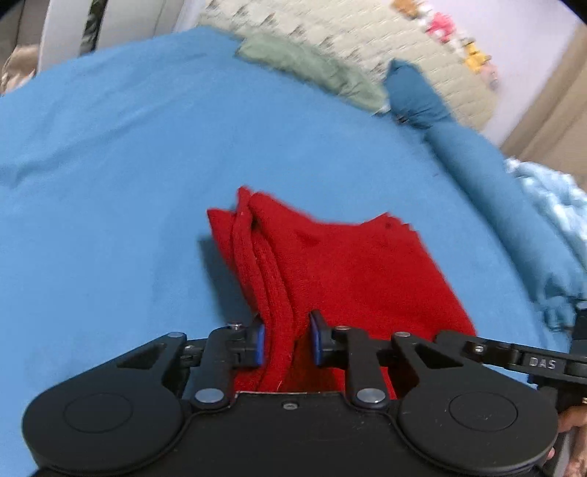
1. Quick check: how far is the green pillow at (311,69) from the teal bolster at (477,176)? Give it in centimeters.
Just about 70.8 cm.
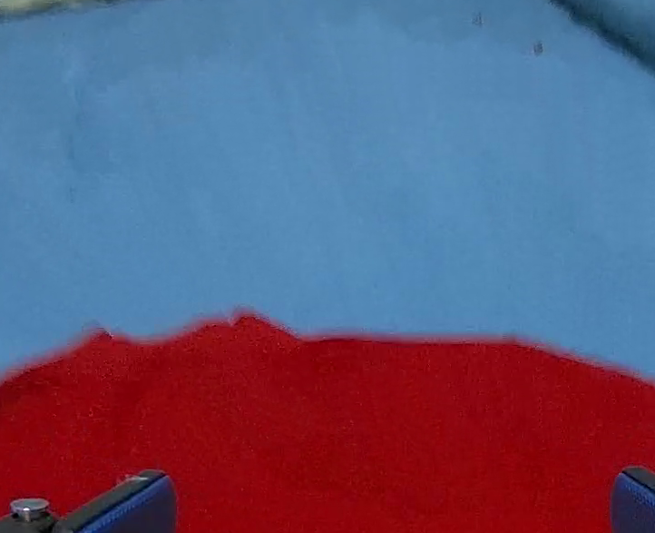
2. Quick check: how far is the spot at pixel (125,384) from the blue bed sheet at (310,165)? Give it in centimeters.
Just about 23.6 cm.
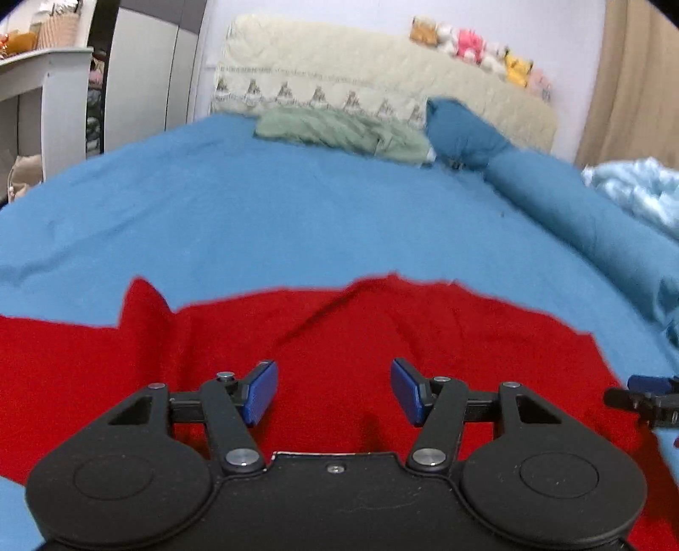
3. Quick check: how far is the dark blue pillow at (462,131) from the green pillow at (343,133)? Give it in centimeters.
Just about 57.9 cm.
